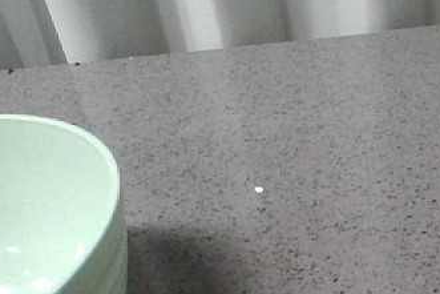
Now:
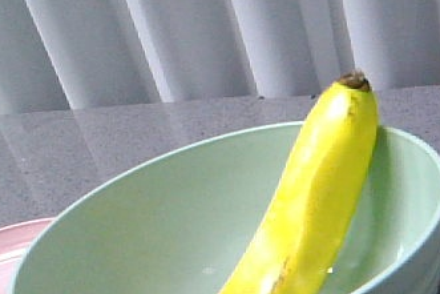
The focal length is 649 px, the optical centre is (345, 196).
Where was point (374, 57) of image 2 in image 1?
[80, 29]
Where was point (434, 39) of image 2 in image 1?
[145, 5]
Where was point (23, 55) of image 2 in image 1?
out of view
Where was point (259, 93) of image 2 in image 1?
out of view
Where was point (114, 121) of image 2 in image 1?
out of view
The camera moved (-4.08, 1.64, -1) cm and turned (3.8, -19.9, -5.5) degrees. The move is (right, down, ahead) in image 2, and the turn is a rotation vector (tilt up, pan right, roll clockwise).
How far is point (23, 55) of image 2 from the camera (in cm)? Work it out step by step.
Same point in image 1: out of view, so can't triangulate
Depth ~ 83.2 cm
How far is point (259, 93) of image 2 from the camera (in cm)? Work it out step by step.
Same point in image 1: out of view, so can't triangulate
Depth ~ 75.3 cm
